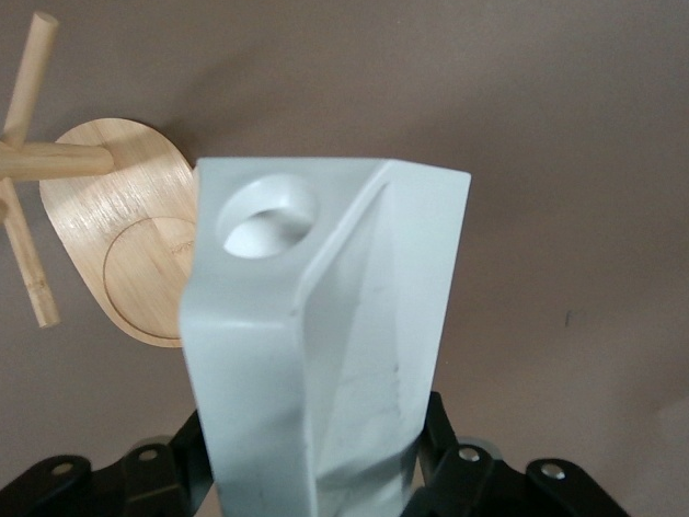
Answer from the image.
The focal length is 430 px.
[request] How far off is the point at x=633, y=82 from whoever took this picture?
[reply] ~42.2 cm
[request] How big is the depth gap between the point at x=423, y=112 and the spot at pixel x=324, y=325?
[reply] ~31.0 cm
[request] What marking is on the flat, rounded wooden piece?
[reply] It has a circular groove near one end.
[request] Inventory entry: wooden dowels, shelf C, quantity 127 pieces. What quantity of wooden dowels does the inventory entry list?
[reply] The entry lists 127 pieces.
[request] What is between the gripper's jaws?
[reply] A white angular object
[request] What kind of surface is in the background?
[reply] A plain brownish-grey surface
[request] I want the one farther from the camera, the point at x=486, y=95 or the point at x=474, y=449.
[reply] The point at x=486, y=95
